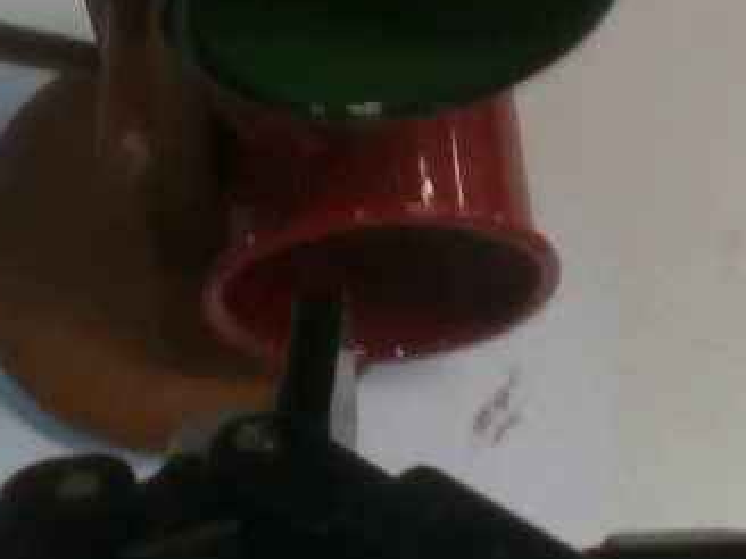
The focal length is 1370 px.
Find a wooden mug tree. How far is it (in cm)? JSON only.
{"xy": [85, 316], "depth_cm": 42.7}
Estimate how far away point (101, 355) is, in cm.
42.3
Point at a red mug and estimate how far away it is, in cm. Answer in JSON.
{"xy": [403, 214], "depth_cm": 32.6}
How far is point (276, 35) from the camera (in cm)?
28.8
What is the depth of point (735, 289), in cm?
46.1
